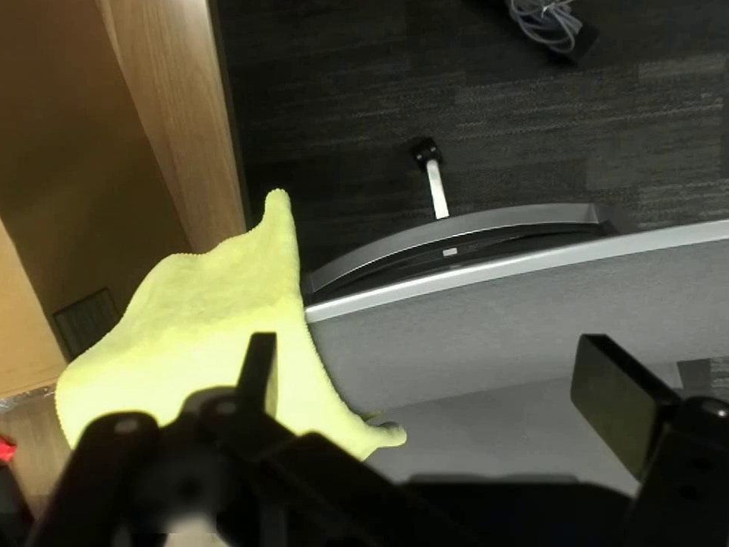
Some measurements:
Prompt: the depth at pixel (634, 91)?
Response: ~1226 mm

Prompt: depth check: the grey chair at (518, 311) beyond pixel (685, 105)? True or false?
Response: False

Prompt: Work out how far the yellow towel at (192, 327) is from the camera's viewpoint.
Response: ~284 mm

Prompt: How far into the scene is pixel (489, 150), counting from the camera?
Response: ~1283 mm

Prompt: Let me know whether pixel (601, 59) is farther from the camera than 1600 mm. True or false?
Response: False

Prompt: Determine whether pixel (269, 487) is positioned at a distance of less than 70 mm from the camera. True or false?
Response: False

